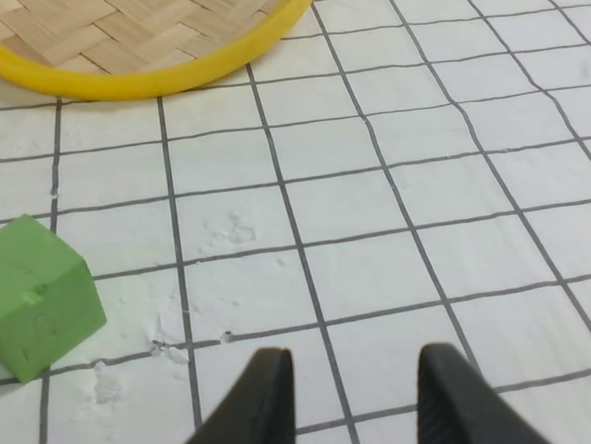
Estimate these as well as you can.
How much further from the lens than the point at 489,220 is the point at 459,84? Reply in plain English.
My estimate is 7.2 cm.
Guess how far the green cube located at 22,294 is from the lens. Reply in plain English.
It's 23.2 cm away.
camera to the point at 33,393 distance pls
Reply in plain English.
Maybe 24.8 cm.
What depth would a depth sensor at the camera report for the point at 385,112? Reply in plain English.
35.9 cm or so.
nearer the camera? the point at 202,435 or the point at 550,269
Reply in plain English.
That would be the point at 202,435.
